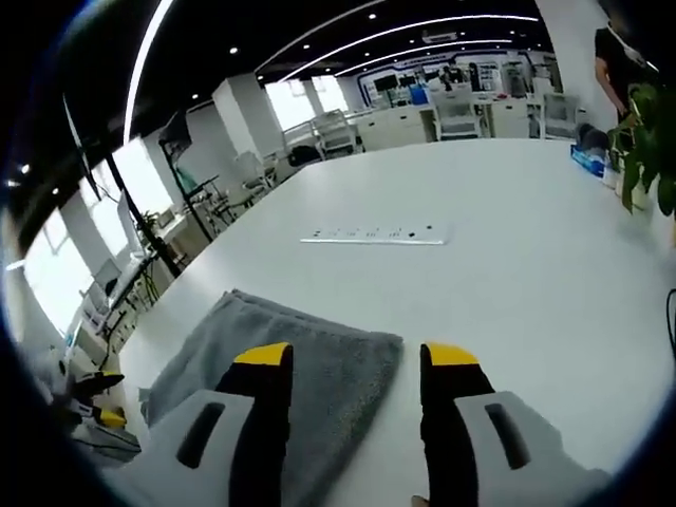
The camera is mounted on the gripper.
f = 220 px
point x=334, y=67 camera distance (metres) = 5.27
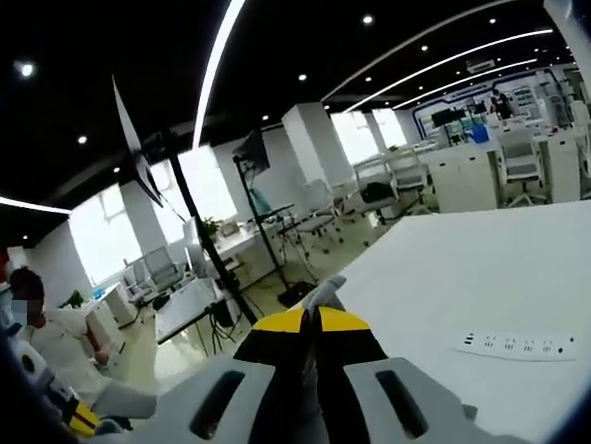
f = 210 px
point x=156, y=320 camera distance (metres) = 0.57
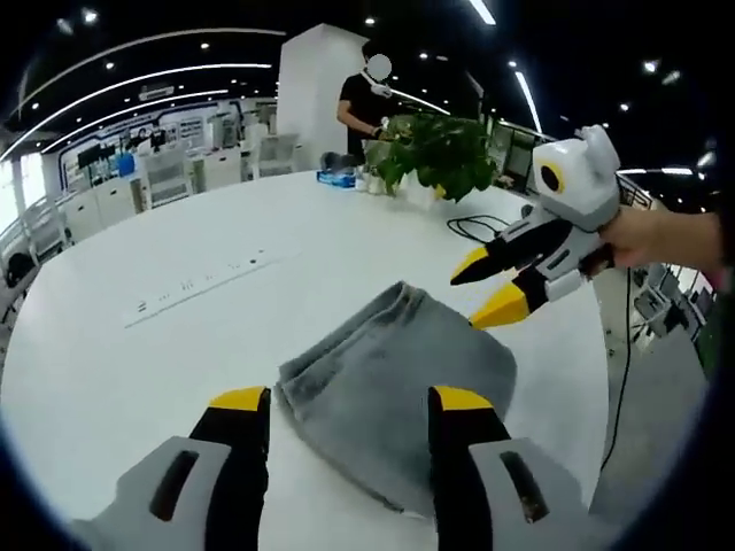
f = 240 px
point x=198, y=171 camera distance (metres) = 1.91
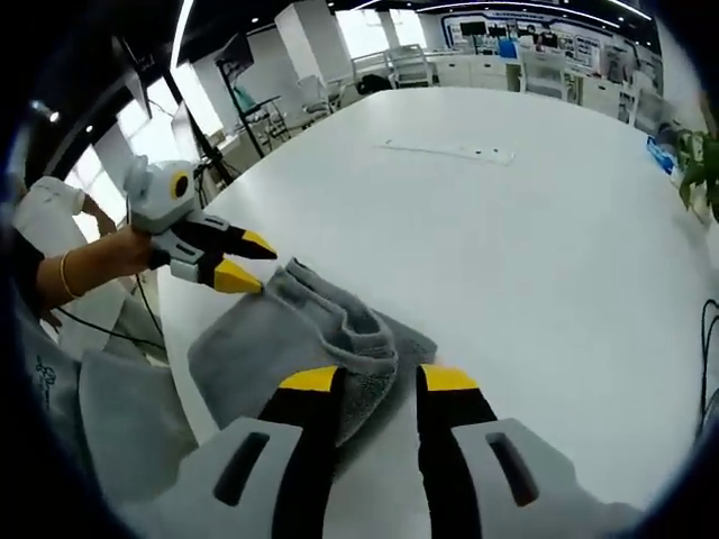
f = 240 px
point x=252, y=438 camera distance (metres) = 0.05
